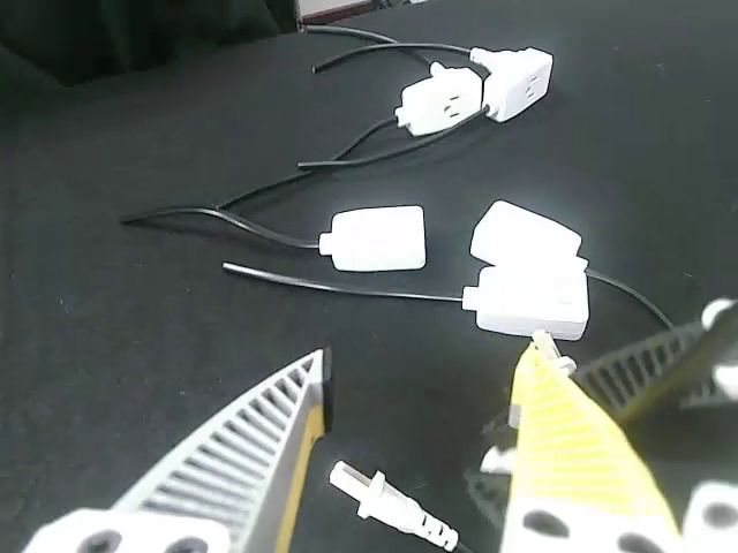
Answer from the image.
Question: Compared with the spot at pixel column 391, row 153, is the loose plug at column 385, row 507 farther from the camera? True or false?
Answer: False.

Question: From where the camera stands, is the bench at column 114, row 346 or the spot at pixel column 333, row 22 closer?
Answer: That would be the bench at column 114, row 346.

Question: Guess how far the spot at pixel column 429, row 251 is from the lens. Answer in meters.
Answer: Roughly 0.282 m.

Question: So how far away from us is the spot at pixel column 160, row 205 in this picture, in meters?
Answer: Somewhere near 0.310 m.

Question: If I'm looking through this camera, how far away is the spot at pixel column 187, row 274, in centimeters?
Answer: Estimated at 28.0 cm.

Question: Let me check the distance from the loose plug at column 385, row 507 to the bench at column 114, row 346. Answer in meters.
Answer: Straight line: 0.152 m.

